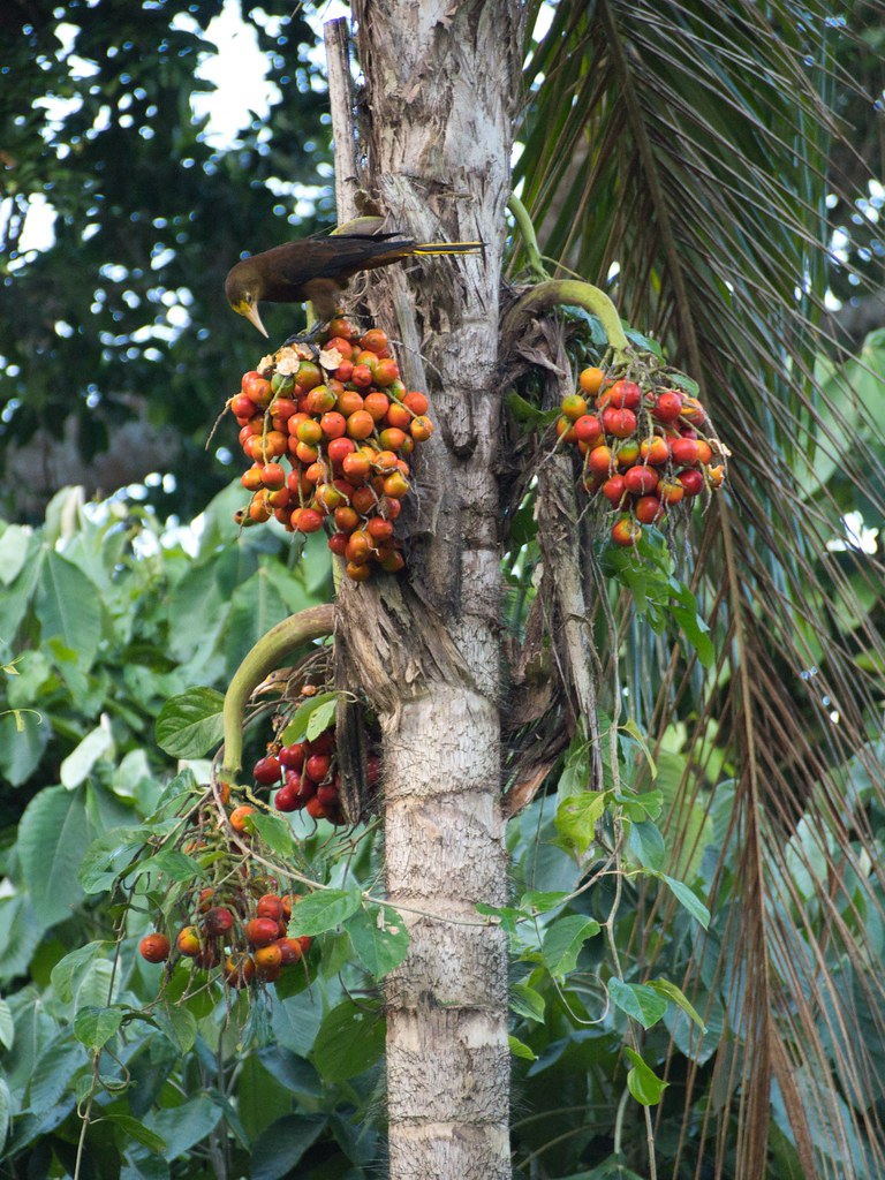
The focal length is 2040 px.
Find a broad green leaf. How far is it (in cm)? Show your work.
Position in the image: (53, 851)
Edges: (50, 925), (55, 787)
Span in pixels = √((55 − 50)² + (925 − 787)²) = 138 px
Physical span ≈ 27.8 cm
Distance from the camera = focal length × physical span / span in pixels = 2040 × 27.8 / 138 = 411.0 cm
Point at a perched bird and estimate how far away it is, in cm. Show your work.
Position in the image: (322, 269)
Edges: (225, 293), (482, 243)
Span in pixels = √((482 − 225)² + (293 − 243)²) = 262 px
Physical span ≈ 34.9 cm
Distance from the camera = focal length × physical span / span in pixels = 2040 × 34.9 / 262 = 271.7 cm
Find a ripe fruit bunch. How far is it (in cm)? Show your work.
Position in the image: (333, 443)
Edges: (331, 323), (354, 580)
Span in pixels = √((354 − 331)² + (580 − 323)²) = 258 px
Physical span ≈ 32.1 cm
Distance from the camera = focal length × physical span / span in pixels = 2040 × 32.1 / 258 = 253.8 cm
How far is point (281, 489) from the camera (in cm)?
257.8
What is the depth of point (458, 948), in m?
2.534
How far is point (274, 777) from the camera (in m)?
2.860
